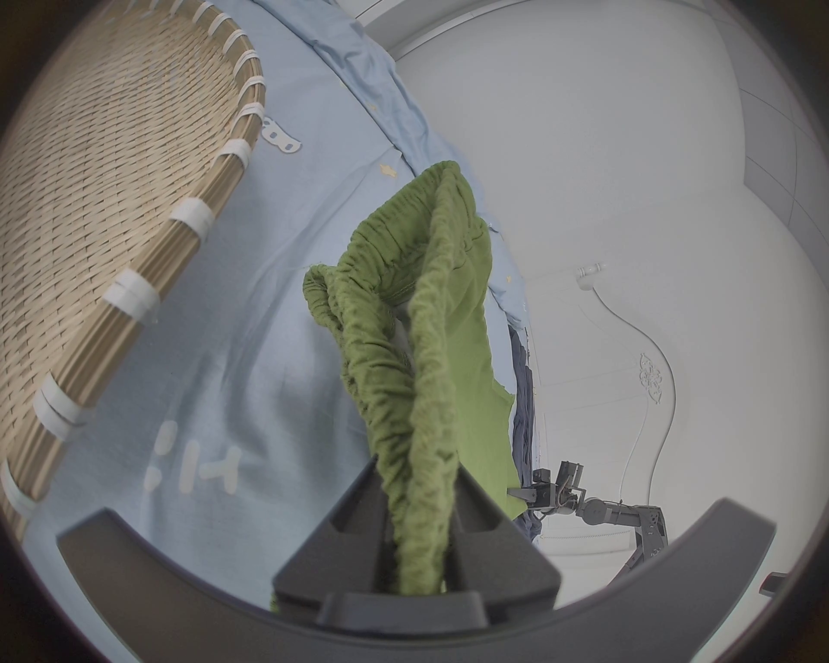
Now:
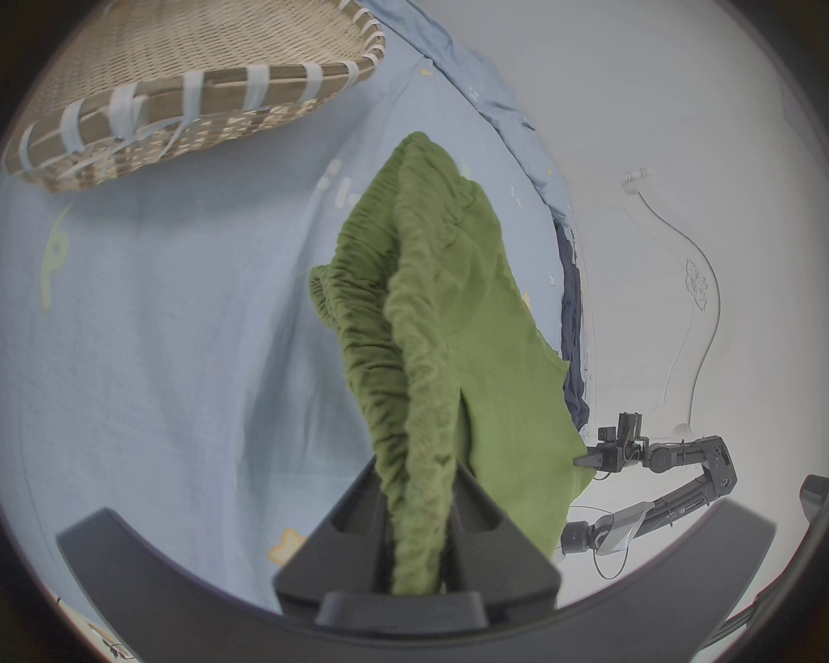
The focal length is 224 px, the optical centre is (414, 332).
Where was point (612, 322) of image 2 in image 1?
[564, 423]
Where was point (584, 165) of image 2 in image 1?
[540, 260]
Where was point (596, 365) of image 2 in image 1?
[547, 468]
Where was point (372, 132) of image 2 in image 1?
[258, 307]
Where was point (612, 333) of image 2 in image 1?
[564, 435]
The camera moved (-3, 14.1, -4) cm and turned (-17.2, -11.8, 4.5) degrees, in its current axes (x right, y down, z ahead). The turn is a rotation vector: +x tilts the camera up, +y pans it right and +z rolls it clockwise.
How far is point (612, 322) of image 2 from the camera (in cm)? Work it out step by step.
In image 1: (564, 423)
Lens distortion: too large to triangulate
Depth by eye ≈ 77.7 cm
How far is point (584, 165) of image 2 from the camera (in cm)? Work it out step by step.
In image 1: (540, 260)
Lens distortion: too large to triangulate
Depth by eye ≈ 103.6 cm
